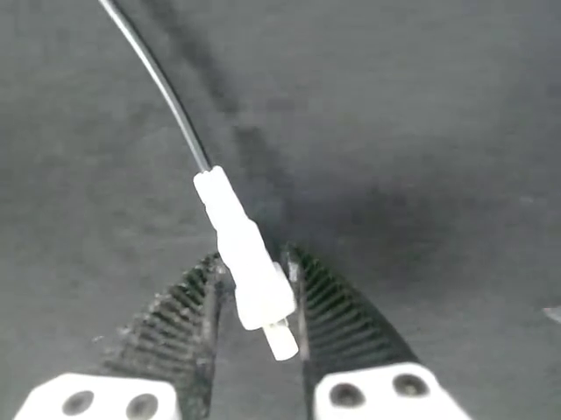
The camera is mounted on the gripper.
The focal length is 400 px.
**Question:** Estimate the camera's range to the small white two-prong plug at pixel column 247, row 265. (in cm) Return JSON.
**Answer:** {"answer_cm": 11.0}

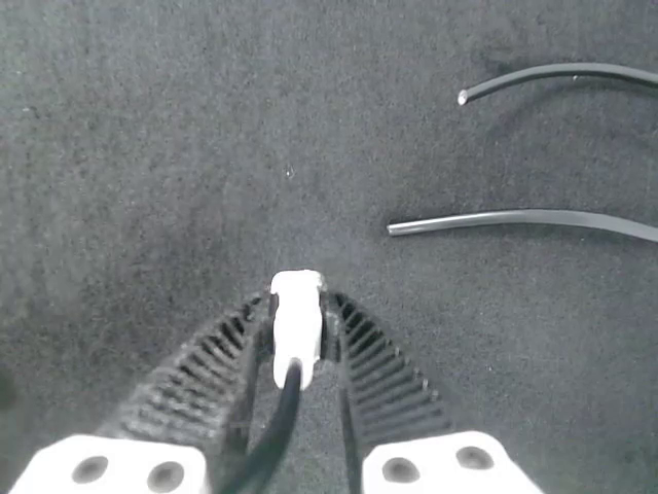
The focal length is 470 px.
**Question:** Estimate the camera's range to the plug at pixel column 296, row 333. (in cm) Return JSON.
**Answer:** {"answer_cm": 11.5}

